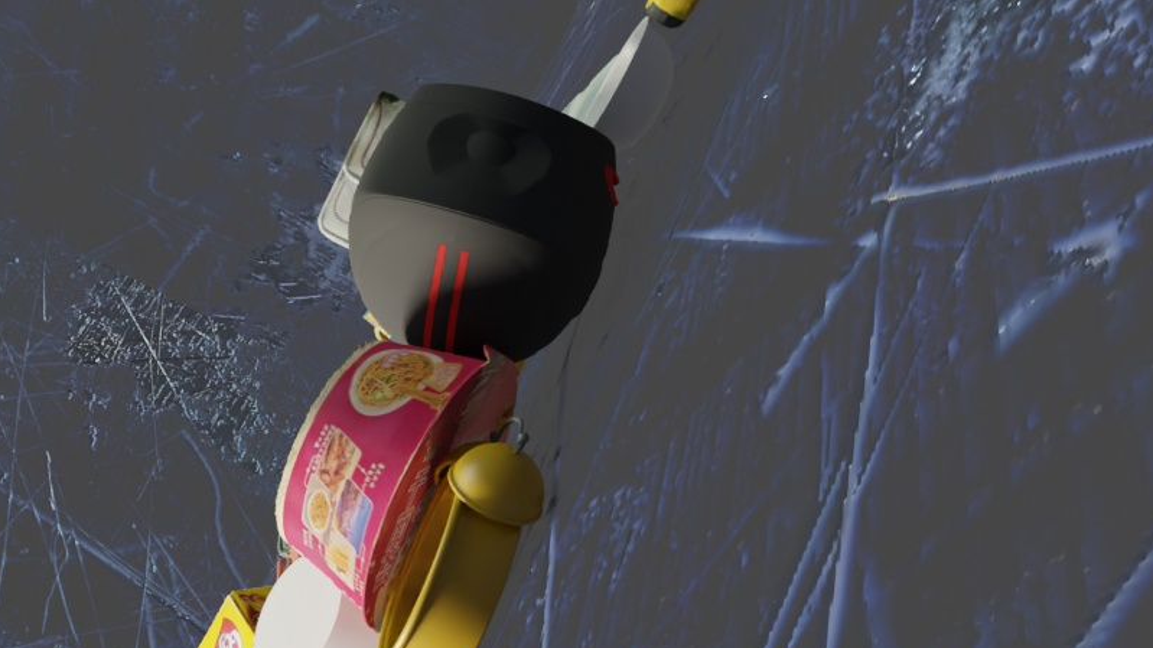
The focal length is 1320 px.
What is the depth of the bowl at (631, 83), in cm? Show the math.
Edges: (663, 28), (587, 124)
Physical size: about 9.0 cm
Size in pixels = sqrt((663 - 587)^2 + (124 - 28)^2) = 122 px
Distance = focal length * physical size / size in pixels = 1320 * 9.0 / 122 = 97.4 cm
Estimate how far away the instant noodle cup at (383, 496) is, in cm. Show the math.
Edges: (497, 353), (342, 592)
Physical size: about 17.1 cm
Size in pixels = sqrt((497 - 342)^2 + (592 - 353)^2) = 285 px
Distance = focal length * physical size / size in pixels = 1320 * 17.1 / 285 = 79.2 cm
